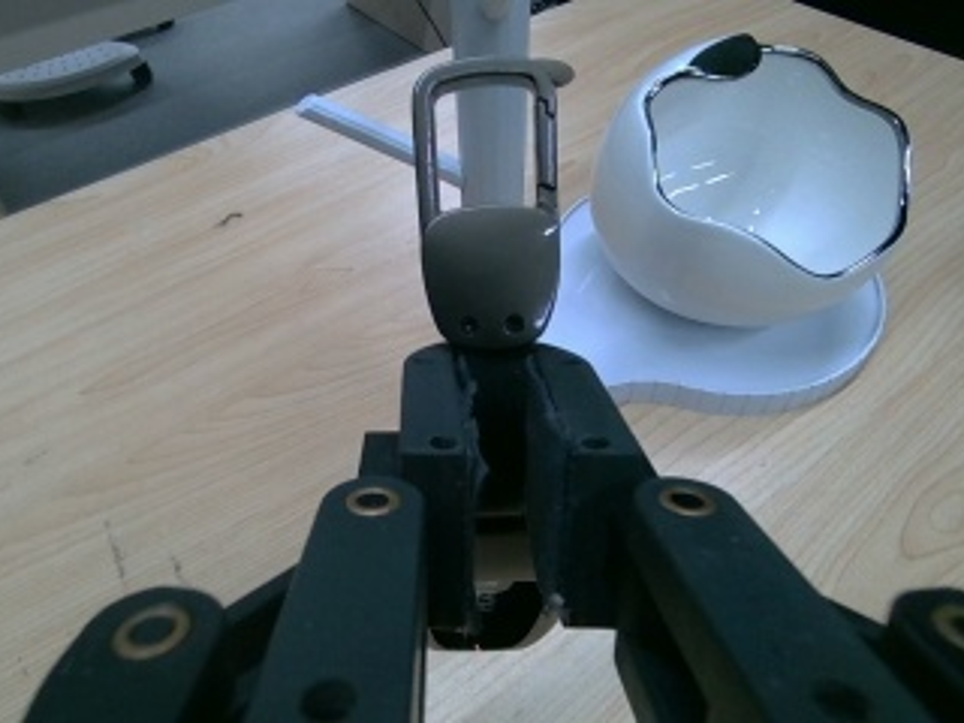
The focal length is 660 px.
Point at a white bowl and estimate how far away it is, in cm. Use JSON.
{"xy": [751, 197], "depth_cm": 34.2}
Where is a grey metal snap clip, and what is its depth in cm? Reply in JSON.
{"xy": [489, 245], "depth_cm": 11.3}
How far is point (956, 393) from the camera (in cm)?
30.3
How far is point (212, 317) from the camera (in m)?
0.361
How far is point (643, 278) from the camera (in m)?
0.295
